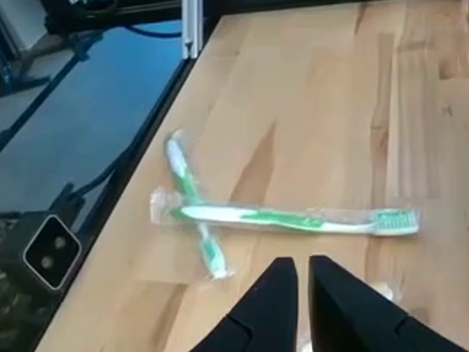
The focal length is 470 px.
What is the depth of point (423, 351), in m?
0.062
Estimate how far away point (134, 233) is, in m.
0.376
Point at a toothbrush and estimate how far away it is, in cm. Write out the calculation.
Pixel: (391, 221)
Endpoints: (176, 216), (417, 223)
Size in the image = √((417 - 176)² + (223 - 216)²) = 241 px
Real size ≈ 18.4 cm
Distance = focal length × real size / size in the image = 470 × 18.4 / 241 = 35.9 cm
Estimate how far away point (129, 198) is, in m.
0.407
